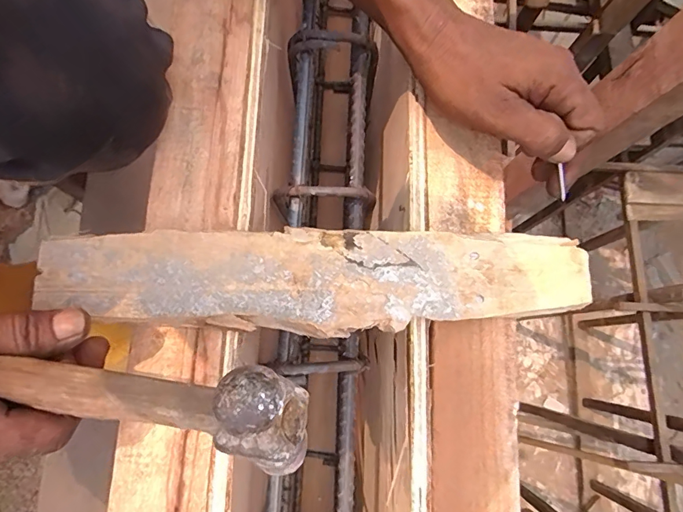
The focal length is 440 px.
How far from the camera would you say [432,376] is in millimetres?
290

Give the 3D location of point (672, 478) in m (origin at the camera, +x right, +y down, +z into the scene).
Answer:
(1.229, 0.823, 1.635)

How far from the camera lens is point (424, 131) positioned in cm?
32.3

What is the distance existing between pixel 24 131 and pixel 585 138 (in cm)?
31.8

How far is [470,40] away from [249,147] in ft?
0.527

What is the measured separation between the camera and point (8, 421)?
199mm

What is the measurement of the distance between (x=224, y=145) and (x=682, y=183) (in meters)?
2.064

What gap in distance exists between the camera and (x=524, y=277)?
0.286m

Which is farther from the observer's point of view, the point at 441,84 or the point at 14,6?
the point at 441,84

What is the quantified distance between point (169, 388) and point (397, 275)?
0.148 m

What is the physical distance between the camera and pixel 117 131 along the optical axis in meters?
0.239

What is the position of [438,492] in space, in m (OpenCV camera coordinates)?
(0.061, 0.147, 0.275)

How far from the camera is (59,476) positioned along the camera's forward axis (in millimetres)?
559

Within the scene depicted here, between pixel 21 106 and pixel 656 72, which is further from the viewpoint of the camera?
pixel 656 72

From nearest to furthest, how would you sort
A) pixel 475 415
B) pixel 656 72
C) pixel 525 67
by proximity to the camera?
pixel 525 67
pixel 475 415
pixel 656 72

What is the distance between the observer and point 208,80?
31.8 centimetres

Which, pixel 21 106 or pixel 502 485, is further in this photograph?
pixel 502 485

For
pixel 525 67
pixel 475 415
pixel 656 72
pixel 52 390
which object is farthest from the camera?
pixel 656 72

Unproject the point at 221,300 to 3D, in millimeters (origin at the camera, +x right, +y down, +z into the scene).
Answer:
(-73, 27, 269)

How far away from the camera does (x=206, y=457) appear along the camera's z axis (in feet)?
0.885

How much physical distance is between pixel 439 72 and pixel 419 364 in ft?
0.611

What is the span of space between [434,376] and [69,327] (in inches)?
8.47

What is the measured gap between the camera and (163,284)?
268mm
